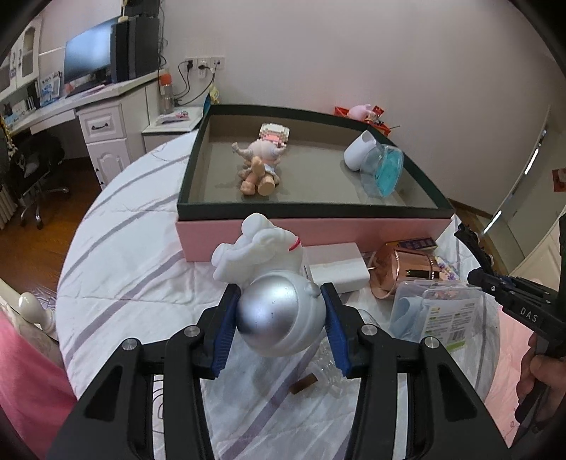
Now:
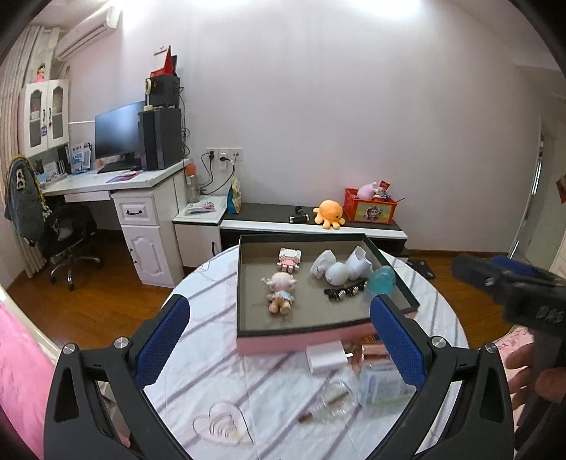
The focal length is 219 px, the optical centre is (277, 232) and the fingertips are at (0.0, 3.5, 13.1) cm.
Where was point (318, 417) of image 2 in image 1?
[326, 381]
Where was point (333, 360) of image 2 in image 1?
[347, 272]
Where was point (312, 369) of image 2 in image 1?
[313, 286]
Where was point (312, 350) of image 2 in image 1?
[311, 253]
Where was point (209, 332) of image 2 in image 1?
[146, 225]
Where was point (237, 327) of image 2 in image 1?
[182, 199]
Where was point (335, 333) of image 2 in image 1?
[348, 228]
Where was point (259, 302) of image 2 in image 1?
[226, 183]
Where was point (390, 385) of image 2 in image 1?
[442, 322]
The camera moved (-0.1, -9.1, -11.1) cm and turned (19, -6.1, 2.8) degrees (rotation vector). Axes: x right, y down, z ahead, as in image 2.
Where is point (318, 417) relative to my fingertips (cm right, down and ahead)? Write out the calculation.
Match in image 1: (326, 381)
Lens distortion: too large to triangulate
Depth ≈ 18.0 cm
Right of the camera ≈ 4.7 cm
Down from the camera ≈ 21.1 cm
From the fingertips = (right, down, depth) − fingertips = (4.7, 21.1, 18.0) − (0.0, 3.5, 13.1) = (4.7, 17.6, 4.9) cm
If I closed now, would that point be between the fingertips? no
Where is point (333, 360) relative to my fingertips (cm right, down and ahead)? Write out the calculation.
Match in image 1: (347, 272)
Lens distortion: too large to triangulate
Depth ≈ 24.7 cm
Right of the camera ≈ 7.4 cm
Down from the camera ≈ 16.8 cm
From the fingertips = (right, down, depth) − fingertips = (7.4, 16.8, 24.7) − (0.0, 3.5, 13.1) = (7.4, 13.3, 11.6) cm
If I closed now, would that point be between the fingertips? no
